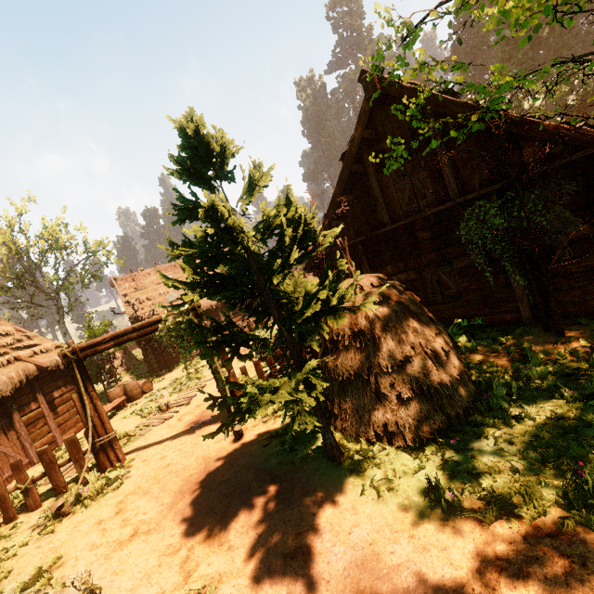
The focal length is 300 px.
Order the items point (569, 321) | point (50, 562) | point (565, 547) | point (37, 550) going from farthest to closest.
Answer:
1. point (569, 321)
2. point (37, 550)
3. point (50, 562)
4. point (565, 547)

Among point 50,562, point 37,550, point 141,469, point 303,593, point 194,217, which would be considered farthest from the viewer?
point 141,469

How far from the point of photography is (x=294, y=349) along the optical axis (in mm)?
5215

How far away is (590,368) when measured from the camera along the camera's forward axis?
559 centimetres

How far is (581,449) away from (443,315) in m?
5.39

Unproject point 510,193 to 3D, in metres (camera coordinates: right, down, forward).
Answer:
(5.32, -2.57, 7.39)

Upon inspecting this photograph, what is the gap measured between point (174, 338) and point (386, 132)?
883cm

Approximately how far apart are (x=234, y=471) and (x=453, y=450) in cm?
431

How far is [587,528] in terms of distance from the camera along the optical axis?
3334 millimetres

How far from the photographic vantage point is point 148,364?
2133 cm

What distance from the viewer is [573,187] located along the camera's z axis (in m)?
6.74

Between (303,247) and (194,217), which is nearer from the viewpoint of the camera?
(303,247)

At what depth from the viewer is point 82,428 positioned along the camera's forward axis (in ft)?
44.6

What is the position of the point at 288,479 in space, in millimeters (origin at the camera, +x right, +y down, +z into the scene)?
(-162, 3341, 5441)

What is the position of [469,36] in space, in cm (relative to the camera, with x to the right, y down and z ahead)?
(3029, -4580, 5225)

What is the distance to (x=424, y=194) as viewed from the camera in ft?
29.6

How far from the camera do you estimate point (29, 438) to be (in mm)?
11164

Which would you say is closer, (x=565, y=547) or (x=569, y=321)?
(x=565, y=547)

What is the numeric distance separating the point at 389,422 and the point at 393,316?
1.97 metres

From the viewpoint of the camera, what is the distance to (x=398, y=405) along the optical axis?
549 cm

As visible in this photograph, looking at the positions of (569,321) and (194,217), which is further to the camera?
(569,321)

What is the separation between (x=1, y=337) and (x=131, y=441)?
8188 millimetres

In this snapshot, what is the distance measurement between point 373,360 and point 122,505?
644 centimetres
